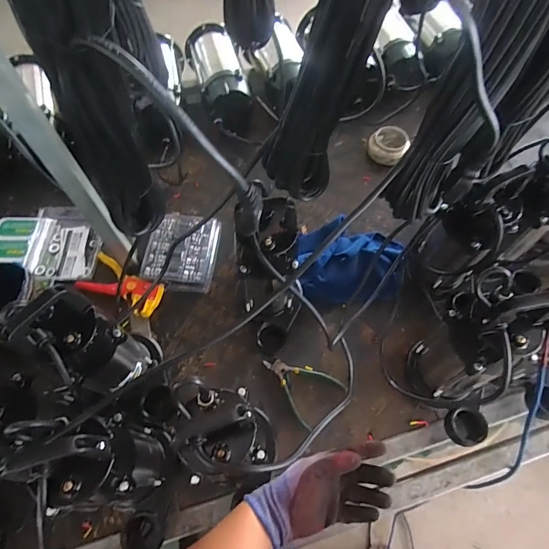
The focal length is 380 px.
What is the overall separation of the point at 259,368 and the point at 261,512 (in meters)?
0.26

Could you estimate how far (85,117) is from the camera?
26.5 centimetres

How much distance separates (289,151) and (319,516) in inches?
17.86

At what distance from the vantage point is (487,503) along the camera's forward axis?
1.31 meters

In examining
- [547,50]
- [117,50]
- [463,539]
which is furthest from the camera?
[463,539]

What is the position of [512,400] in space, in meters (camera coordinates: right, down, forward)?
(0.426, 0.225, 0.682)

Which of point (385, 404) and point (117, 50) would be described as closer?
point (117, 50)

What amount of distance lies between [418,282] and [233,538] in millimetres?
535

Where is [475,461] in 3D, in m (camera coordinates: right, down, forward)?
(0.323, 0.301, 0.612)

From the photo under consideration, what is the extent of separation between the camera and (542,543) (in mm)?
1221

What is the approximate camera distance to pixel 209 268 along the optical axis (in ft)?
2.54

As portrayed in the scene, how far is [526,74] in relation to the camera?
34.4cm

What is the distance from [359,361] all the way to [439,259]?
231 mm

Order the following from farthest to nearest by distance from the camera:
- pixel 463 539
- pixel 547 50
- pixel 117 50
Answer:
pixel 463 539 > pixel 547 50 > pixel 117 50

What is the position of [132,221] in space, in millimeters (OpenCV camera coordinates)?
(-158, -58, 421)

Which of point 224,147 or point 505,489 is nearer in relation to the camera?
point 224,147

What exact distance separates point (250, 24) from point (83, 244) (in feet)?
1.73

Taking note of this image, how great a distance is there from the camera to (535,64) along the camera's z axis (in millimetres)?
338

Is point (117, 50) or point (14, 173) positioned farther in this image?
point (14, 173)

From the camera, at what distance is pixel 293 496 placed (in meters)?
0.46

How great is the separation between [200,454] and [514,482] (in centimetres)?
143.2

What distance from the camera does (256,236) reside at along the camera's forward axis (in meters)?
0.51

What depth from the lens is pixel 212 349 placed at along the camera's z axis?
70.7 centimetres
